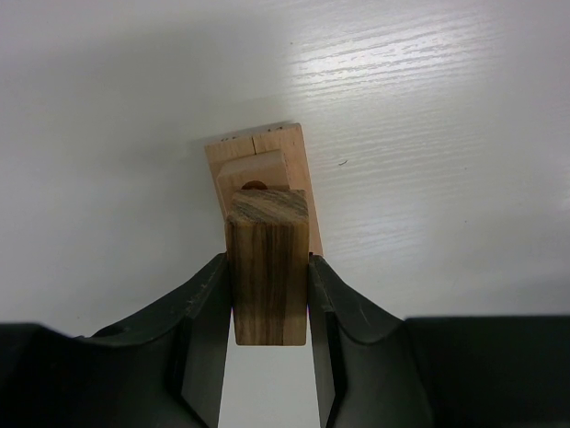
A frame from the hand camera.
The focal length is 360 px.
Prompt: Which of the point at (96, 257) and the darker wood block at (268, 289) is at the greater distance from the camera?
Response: The point at (96, 257)

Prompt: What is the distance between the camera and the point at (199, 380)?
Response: Approximately 3.6 inches

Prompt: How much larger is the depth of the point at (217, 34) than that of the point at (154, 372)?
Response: Approximately 4.9 inches

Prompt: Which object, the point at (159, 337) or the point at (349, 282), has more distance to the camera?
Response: The point at (349, 282)

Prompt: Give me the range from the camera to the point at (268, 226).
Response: Approximately 4.9 inches

